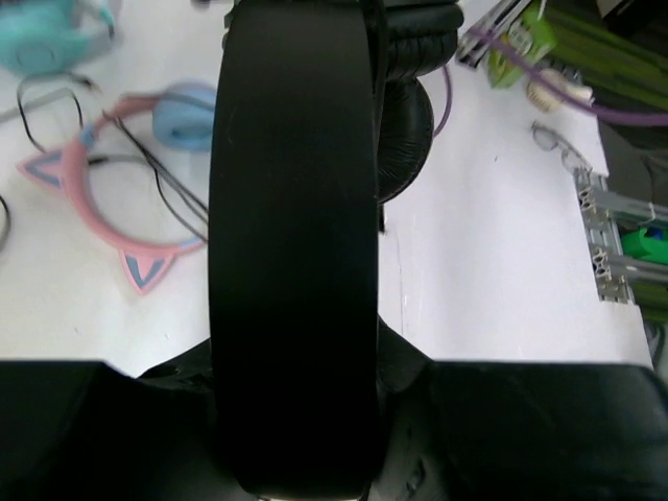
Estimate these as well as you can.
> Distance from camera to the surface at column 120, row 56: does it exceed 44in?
Nope
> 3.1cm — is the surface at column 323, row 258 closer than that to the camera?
Nope
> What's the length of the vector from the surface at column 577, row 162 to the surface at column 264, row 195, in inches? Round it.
33in
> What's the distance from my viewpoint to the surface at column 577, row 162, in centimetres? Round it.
74cm
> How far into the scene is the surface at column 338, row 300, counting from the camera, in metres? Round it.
0.06m
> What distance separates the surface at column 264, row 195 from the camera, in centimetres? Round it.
6cm
